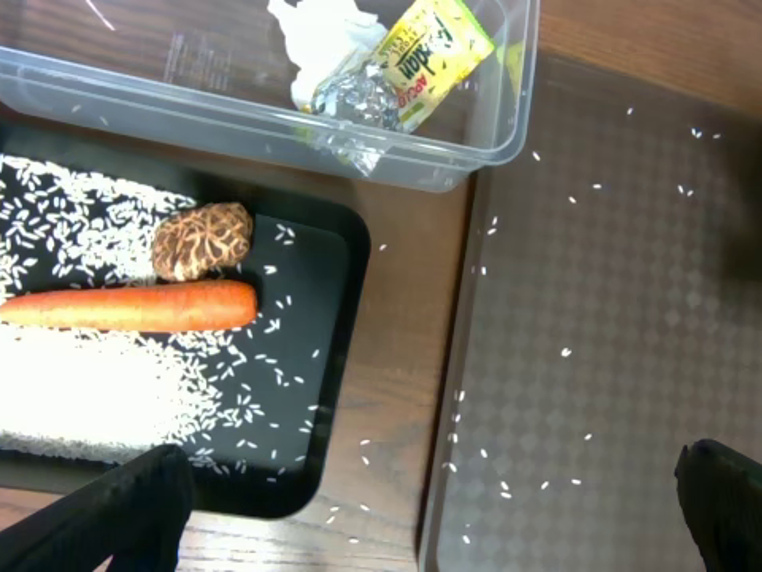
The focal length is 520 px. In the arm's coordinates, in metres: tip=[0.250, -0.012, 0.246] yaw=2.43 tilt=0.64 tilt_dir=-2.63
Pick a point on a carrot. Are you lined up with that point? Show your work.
Carrot: at (134, 307)
Spot straight below the gripper: (341, 389)
Gap right in the picture: about -0.121 m
Gap up in the picture: about 0.048 m
Picture right, in the arm's axes = (cos(yaw), sin(yaw)) = (cos(2.43), sin(2.43)) = (-0.757, 0.653)
Picture up, in the arm's axes = (-sin(yaw), cos(yaw)) = (-0.653, -0.757)
Move = gap right * picture right + gap up * picture up = -0.121 * (-0.757, 0.653) + 0.048 * (-0.653, -0.757) = (0.060, -0.115) m
Goal = tip + move = (0.250, -0.012) + (0.060, -0.115) = (0.310, -0.127) m
Length of the move = sqrt(0.060^2 + (-0.115)^2) = 0.130 m
Lined up (within 0.02 m)? 0.130 >= 0.02, so no
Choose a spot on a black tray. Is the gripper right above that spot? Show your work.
Black tray: at (324, 399)
Spot straight below the gripper: (341, 389)
Gap right in the picture: about -0.010 m
Gap up in the picture: about -0.006 m
Picture right, in the arm's axes = (cos(yaw), sin(yaw)) = (cos(2.43), sin(2.43)) = (-0.757, 0.653)
Picture up, in the arm's axes = (-sin(yaw), cos(yaw)) = (-0.653, -0.757)
Move = gap right * picture right + gap up * picture up = -0.010 * (-0.757, 0.653) + (-0.006) * (-0.653, -0.757) = (0.011, -0.002) m
Goal = tip + move = (0.250, -0.012) + (0.011, -0.002) = (0.261, -0.014) m
Length of the move = sqrt(0.011^2 + (-0.002)^2) = 0.011 m
Lined up (within 0.02 m)? 0.011 < 0.02, so yes
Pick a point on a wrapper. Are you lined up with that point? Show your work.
Wrapper: at (342, 80)
Spot straight below the gripper: (341, 389)
Gap right in the picture: about -0.009 m
Gap up in the picture: about 0.189 m
Picture right, in the arm's axes = (cos(yaw), sin(yaw)) = (cos(2.43), sin(2.43)) = (-0.757, 0.653)
Picture up, in the arm's axes = (-sin(yaw), cos(yaw)) = (-0.653, -0.757)
Move = gap right * picture right + gap up * picture up = -0.009 * (-0.757, 0.653) + 0.189 * (-0.653, -0.757) = (-0.117, -0.149) m
Goal = tip + move = (0.250, -0.012) + (-0.117, -0.149) = (0.133, -0.161) m
Length of the move = sqrt((-0.117)^2 + (-0.149)^2) = 0.189 m
Lined up (within 0.02 m)? 0.189 >= 0.02, so no
